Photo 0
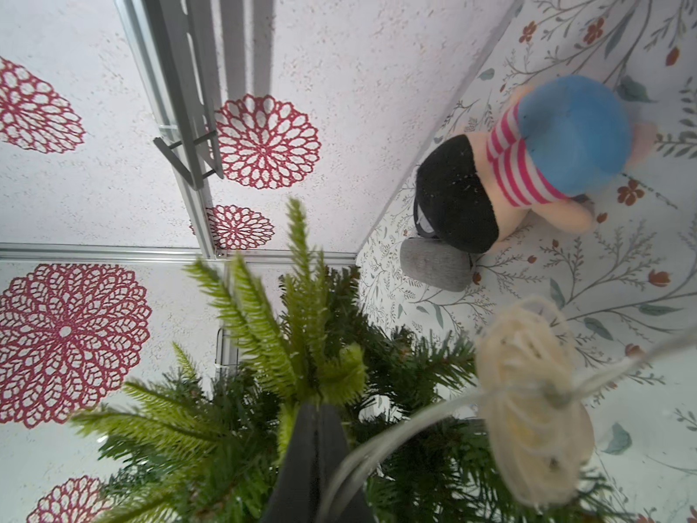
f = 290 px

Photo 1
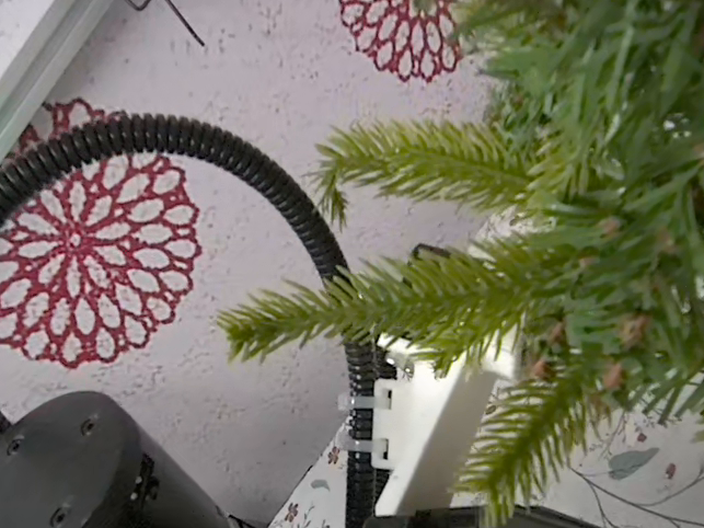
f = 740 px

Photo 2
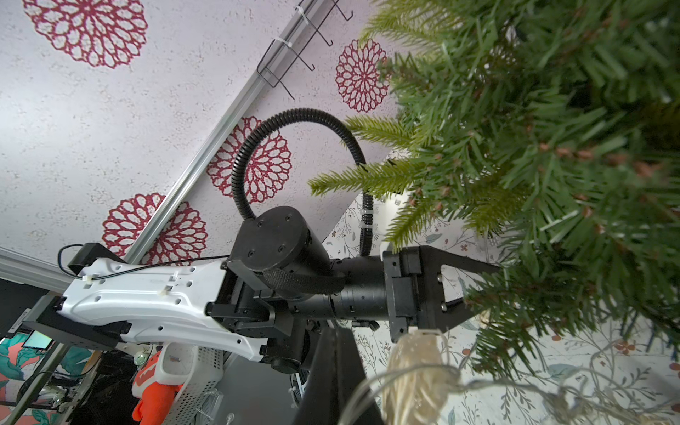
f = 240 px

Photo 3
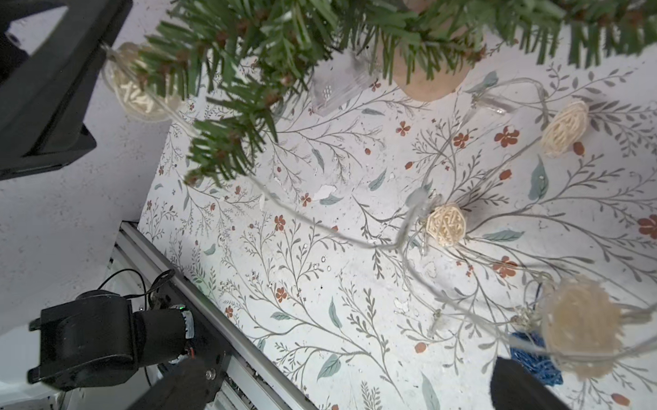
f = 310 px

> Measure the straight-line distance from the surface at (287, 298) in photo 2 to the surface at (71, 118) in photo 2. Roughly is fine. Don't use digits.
Fifty-eight centimetres.
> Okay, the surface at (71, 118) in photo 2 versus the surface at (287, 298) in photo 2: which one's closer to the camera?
The surface at (287, 298) in photo 2.
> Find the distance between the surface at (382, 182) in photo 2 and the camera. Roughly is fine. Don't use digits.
Seventeen centimetres.
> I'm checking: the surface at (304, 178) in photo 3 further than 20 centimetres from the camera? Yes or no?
Yes.
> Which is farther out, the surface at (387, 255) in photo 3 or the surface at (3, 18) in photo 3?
The surface at (387, 255) in photo 3.
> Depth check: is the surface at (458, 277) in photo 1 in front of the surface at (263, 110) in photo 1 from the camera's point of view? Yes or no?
Yes.
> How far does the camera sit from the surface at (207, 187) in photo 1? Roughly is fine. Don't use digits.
Sixty-seven centimetres.
